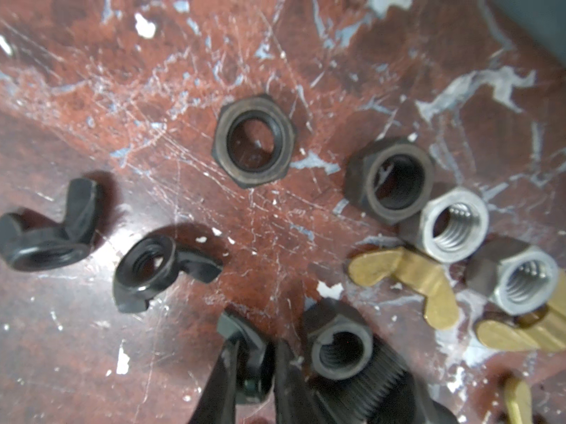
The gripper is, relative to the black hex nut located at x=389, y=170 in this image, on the left.
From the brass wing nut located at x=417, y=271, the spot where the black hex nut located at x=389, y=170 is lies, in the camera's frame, 0.7 cm to the left, 3.4 cm up and 0.4 cm forward.
